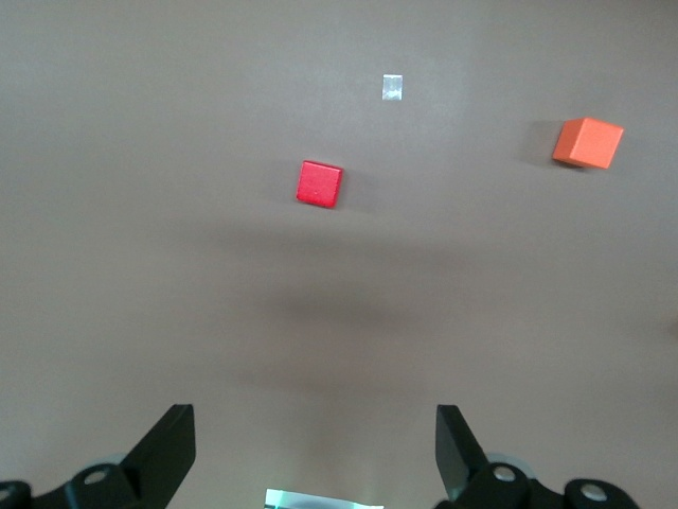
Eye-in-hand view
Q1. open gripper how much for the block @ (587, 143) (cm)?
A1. 6.3

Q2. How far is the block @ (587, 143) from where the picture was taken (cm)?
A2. 47.6

